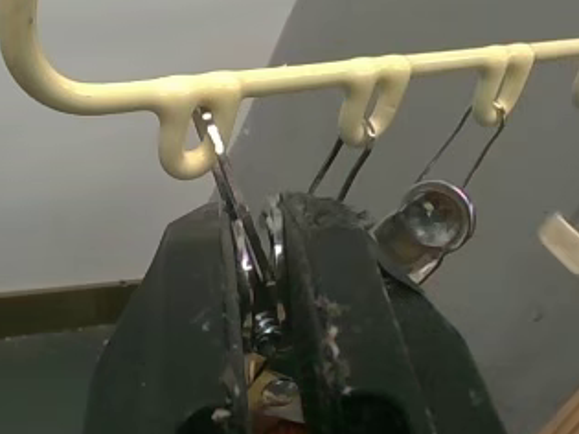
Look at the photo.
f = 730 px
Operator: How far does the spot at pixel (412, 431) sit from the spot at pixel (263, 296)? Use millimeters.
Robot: 34
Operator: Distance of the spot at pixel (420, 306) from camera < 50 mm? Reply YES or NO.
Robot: NO.
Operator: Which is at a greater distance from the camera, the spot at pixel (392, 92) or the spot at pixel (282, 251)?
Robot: spot at pixel (392, 92)
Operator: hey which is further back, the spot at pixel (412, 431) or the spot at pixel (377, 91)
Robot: spot at pixel (377, 91)
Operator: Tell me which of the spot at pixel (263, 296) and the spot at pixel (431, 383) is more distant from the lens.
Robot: spot at pixel (263, 296)
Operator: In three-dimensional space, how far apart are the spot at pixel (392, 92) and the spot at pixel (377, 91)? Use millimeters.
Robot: 13
